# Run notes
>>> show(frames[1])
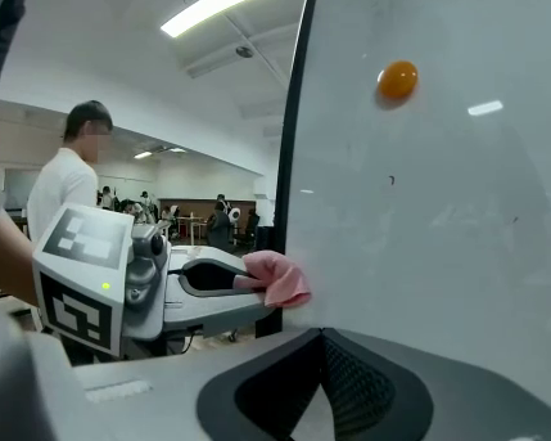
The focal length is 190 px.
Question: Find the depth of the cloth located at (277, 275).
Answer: It's roughly 15.8 cm from the lens.

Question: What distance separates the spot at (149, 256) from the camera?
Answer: Roughly 13.5 cm.

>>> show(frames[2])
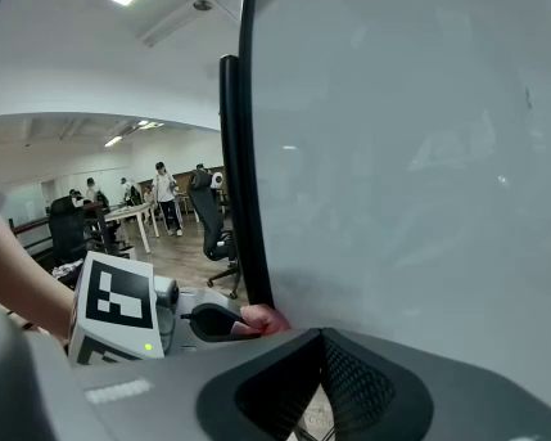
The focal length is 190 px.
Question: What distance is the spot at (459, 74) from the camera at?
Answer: Somewhere near 10.3 cm.

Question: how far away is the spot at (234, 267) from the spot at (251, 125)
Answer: About 204.1 cm, straight-line.

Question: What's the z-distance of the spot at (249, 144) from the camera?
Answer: Maybe 26.7 cm.

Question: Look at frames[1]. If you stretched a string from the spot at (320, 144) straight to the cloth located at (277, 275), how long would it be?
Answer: My estimate is 12.8 cm.

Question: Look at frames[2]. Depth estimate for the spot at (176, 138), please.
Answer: The camera is 541.6 cm from the spot at (176, 138).

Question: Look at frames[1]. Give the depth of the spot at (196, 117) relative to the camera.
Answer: Depth: 337.9 cm.

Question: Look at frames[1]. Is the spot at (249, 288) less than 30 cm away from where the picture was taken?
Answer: Yes

